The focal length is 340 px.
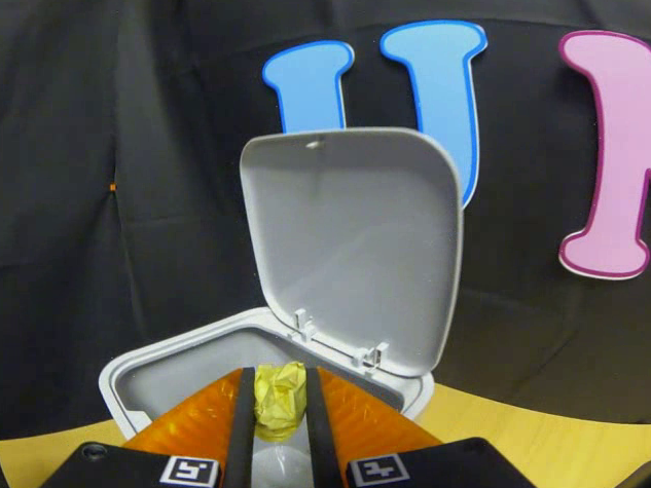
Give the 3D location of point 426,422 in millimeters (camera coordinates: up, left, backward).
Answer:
(-330, -178, -450)

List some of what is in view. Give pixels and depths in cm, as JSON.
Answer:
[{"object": "paper", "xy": [277, 396], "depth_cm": 11.6}]

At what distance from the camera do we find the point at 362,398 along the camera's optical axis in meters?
0.112

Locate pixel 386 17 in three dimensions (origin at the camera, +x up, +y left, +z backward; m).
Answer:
(0.315, -0.091, -0.315)

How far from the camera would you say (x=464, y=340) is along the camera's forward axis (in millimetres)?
447

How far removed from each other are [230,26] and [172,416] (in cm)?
63.6

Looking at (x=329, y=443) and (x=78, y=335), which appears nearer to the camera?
(x=329, y=443)

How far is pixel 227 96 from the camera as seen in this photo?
1.715 ft

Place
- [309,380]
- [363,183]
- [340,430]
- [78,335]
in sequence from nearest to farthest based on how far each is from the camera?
[340,430] < [309,380] < [363,183] < [78,335]

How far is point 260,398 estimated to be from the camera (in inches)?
4.49

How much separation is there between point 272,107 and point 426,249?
404mm

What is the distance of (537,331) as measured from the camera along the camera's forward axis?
361mm

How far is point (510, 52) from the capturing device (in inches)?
10.17

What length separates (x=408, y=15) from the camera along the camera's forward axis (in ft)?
0.983

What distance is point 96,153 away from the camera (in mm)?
534

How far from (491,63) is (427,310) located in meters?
0.307

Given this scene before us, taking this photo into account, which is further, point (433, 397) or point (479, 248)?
point (433, 397)

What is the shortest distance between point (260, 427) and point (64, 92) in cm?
67.3
